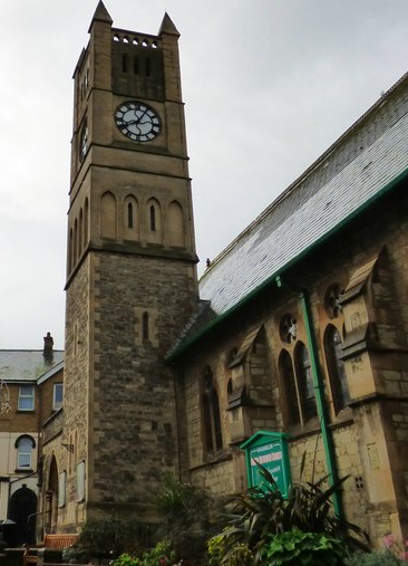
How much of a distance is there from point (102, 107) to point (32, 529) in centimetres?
2261

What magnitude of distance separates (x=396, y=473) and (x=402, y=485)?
0.20 m

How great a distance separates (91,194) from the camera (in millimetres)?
24542

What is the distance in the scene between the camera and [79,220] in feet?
85.5

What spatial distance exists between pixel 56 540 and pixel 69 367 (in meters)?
6.55

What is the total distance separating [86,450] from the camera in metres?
19.8

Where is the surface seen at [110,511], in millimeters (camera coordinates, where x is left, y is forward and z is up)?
(2743, 18933, -6731)

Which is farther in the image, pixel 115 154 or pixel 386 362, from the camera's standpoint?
pixel 115 154

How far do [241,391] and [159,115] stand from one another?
15.2 meters

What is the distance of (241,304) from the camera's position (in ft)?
55.2

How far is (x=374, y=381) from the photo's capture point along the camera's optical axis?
1136cm

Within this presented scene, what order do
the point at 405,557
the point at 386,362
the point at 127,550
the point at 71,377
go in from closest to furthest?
the point at 405,557
the point at 386,362
the point at 127,550
the point at 71,377

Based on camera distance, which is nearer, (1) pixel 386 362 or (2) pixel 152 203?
(1) pixel 386 362

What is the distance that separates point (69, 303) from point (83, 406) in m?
5.54

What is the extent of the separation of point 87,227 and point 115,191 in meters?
1.81

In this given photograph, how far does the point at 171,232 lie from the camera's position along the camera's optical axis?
82.6ft

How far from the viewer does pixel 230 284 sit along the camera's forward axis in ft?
72.4

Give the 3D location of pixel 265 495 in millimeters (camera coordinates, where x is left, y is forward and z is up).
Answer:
(-1101, 11459, -3770)

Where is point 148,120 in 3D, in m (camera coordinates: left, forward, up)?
(2.34, 27.25, 6.89)

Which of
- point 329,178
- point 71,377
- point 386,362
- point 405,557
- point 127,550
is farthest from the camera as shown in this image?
point 71,377

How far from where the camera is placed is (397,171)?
1372cm

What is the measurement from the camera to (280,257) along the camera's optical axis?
59.1ft
